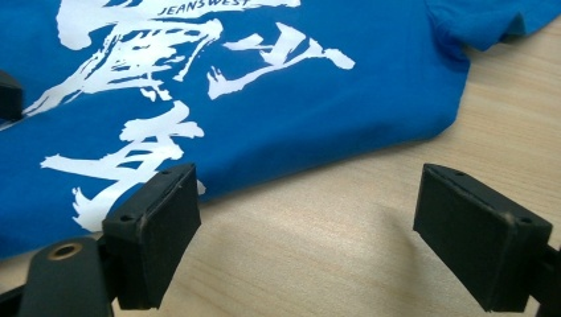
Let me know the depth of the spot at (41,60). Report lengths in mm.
Approx. 151 millimeters.

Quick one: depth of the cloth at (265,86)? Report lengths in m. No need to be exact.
Approx. 0.13 meters.

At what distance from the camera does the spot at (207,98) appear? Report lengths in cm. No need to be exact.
Approx. 12 centimeters.

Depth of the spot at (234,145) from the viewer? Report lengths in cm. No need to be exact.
Approx. 10 centimeters.

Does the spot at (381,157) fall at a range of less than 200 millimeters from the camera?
Yep.

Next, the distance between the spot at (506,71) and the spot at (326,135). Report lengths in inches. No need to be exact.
Approx. 5 inches.

